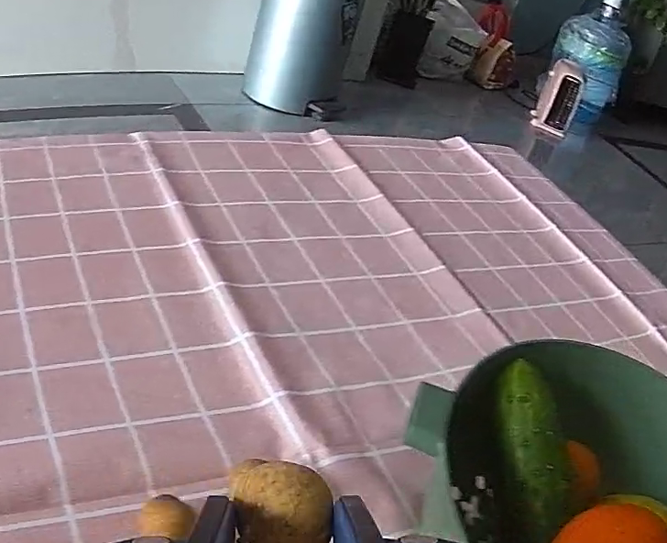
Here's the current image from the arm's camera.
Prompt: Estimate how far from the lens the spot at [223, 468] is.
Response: about 31 centimetres

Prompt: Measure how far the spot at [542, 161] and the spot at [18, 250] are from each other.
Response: about 181 centimetres

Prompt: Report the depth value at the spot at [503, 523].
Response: about 28 centimetres

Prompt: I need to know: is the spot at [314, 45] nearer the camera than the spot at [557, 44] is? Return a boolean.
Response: true

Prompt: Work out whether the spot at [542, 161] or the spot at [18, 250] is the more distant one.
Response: the spot at [542, 161]

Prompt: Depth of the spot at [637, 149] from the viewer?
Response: about 248 centimetres

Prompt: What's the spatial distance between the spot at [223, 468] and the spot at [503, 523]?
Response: about 13 centimetres

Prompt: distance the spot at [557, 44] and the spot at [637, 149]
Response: about 51 centimetres

